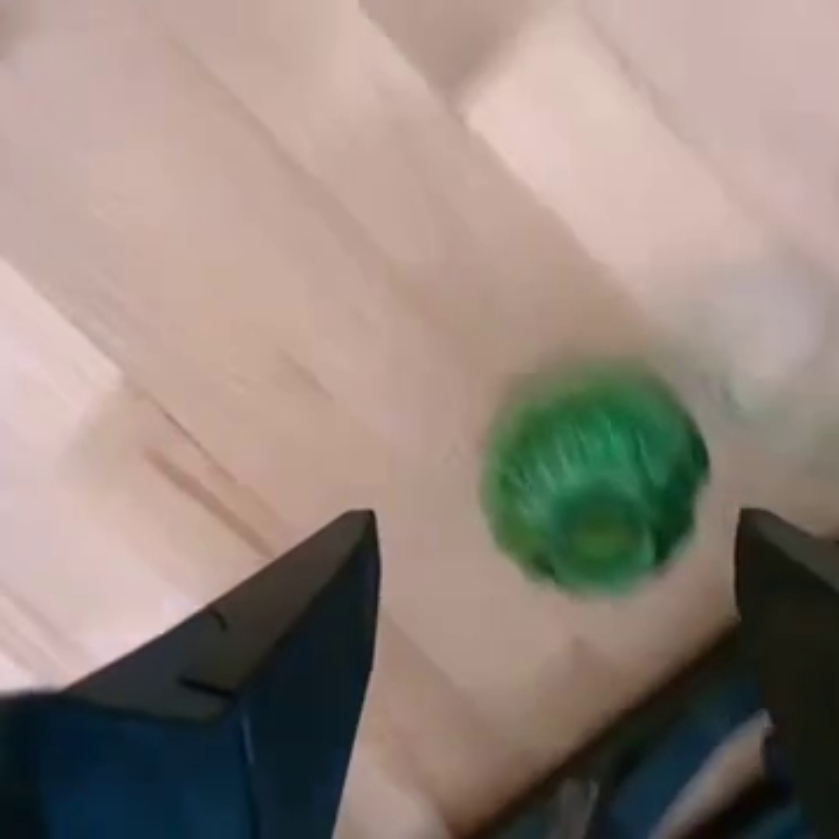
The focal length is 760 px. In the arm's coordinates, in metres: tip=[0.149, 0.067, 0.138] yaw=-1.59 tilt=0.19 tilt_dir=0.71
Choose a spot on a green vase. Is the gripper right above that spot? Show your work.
Green vase: at (600, 464)
Where the gripper would land: (582, 413)
Error right in the picture ≈ 0.004 m
Error up in the picture ≈ -0.012 m
Picture right, in the arm's axes = (cos(yaw), sin(yaw)) = (cos(-1.59), sin(-1.59)) = (-0.019, -1.000)
Picture up, in the arm's axes = (-sin(yaw), cos(yaw)) = (1.000, -0.019)
Move = error right × picture right + error up × picture up = 0.004 × (-0.019, -1.000) + (-0.012) × (1.000, -0.019) = (-0.012, -0.004) m
Target = tip + move = (0.149, 0.067) + (-0.012, -0.004) = (0.137, 0.063) m
Distance to move = √((-0.012)² + (-0.004)²) = 0.013 m
Lined up (within 0.02 m)? 0.013 < 0.02, so yes
